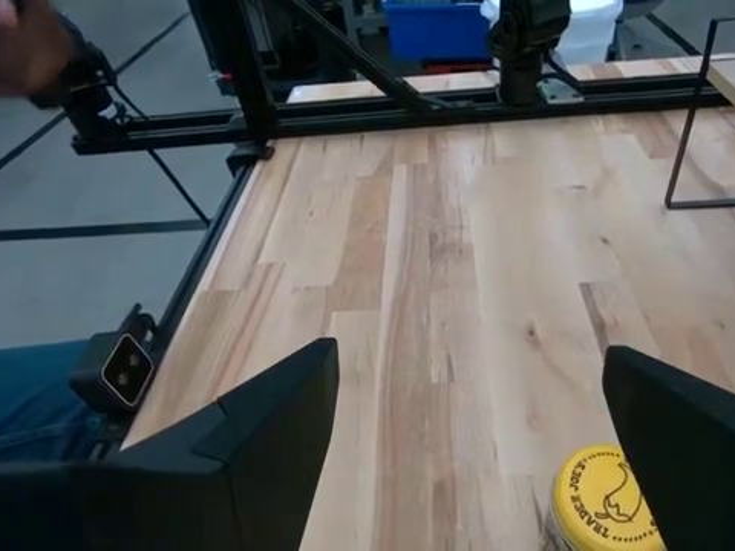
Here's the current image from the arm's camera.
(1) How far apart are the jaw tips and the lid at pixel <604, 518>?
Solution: Approximately 0.130 m
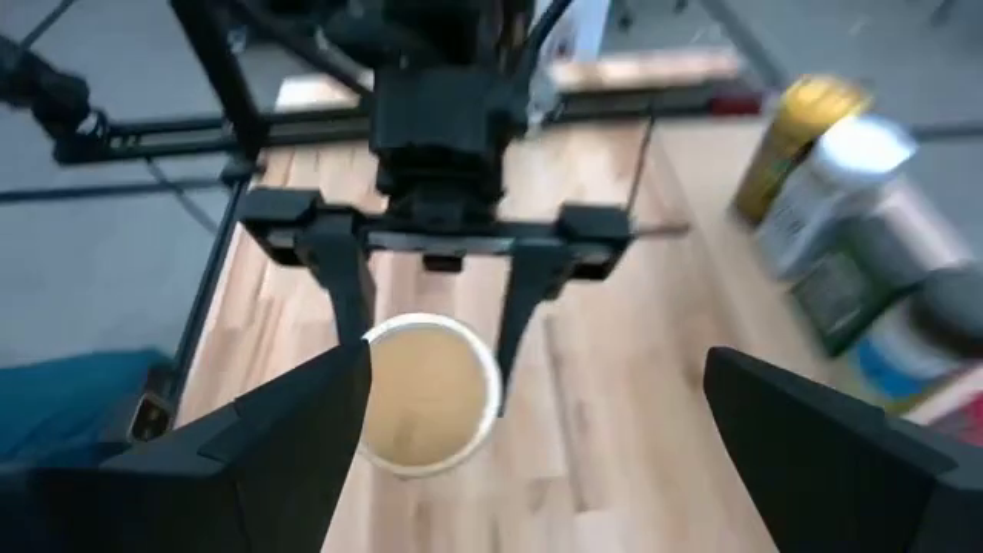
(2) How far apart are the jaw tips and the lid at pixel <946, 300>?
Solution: Approximately 0.233 m
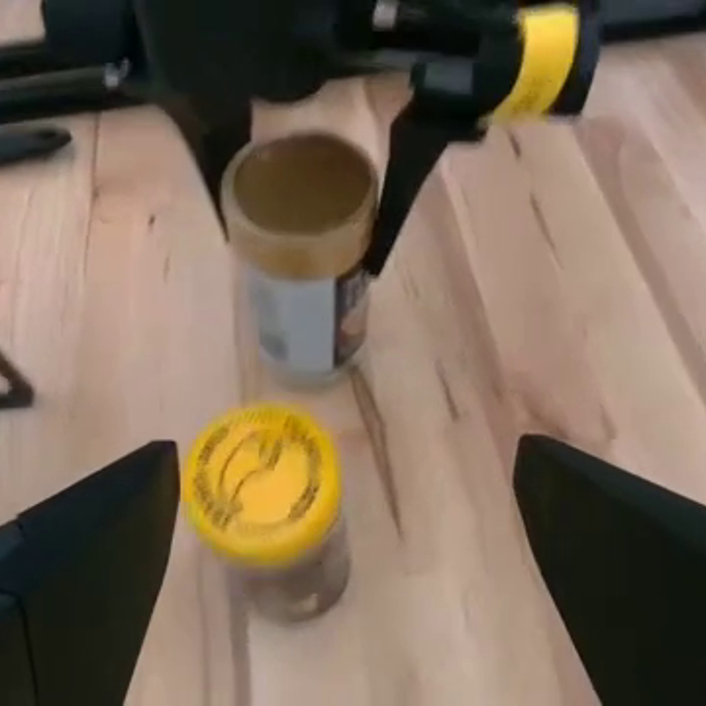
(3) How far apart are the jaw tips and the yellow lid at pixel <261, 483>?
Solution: Approximately 0.079 m
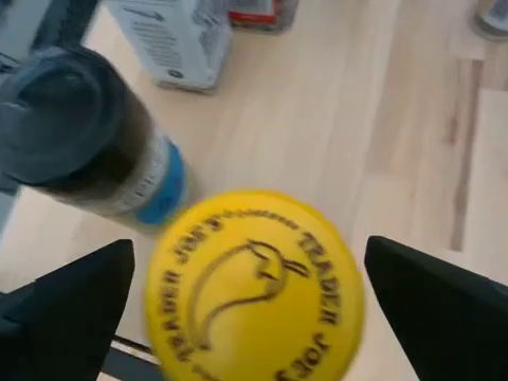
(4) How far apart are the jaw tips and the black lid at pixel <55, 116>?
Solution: Approximately 0.071 m
